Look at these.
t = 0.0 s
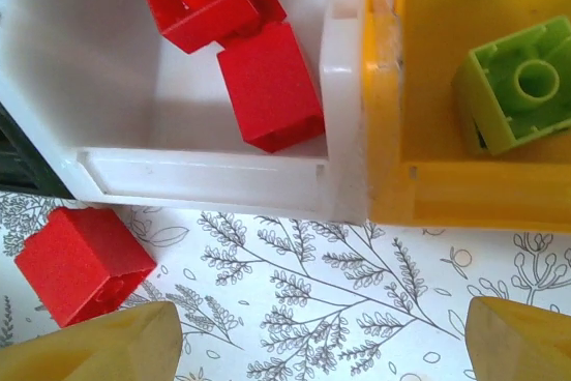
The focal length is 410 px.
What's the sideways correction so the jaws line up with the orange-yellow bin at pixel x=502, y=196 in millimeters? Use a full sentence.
Relative to the jaws, the side-to-side position of the orange-yellow bin at pixel x=502, y=196 is 55 millimeters to the right.
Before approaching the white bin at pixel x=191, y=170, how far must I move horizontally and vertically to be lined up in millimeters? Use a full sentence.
The lateral and vertical move bringing the gripper in line with the white bin at pixel x=191, y=170 is 46 millimeters to the left and 8 millimeters up.
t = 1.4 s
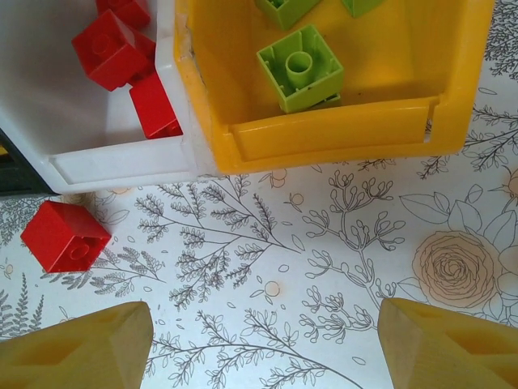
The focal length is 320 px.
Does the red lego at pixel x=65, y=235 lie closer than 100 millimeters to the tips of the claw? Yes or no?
No.
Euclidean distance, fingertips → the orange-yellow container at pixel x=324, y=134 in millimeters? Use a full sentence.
Measured from the fingertips, the orange-yellow container at pixel x=324, y=134 is 90 millimeters away.
